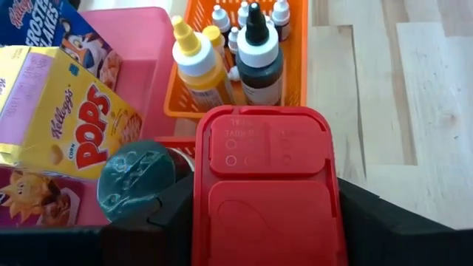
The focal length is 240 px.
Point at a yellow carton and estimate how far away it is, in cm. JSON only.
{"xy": [70, 121], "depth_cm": 15.5}
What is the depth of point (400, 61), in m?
0.241
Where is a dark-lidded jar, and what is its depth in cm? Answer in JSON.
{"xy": [137, 181], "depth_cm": 11.6}
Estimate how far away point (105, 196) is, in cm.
11.5
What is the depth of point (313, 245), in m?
0.071
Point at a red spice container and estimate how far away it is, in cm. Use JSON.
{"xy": [267, 177], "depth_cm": 7.6}
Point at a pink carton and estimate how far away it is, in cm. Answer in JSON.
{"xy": [37, 199], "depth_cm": 19.3}
